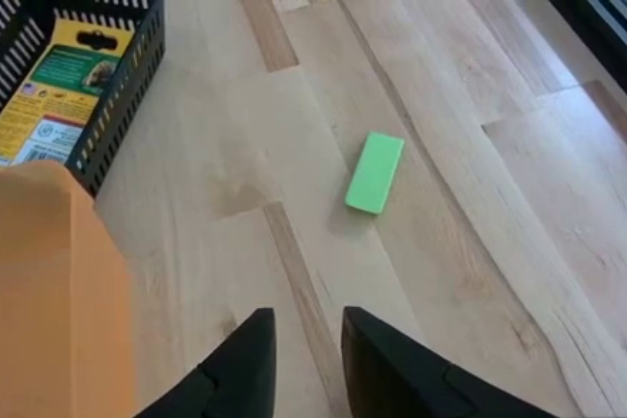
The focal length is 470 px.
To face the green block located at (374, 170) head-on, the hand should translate 4.6 centimeters to the right and 0.8 centimeters up.
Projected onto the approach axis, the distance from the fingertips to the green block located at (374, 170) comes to 16.9 centimeters.
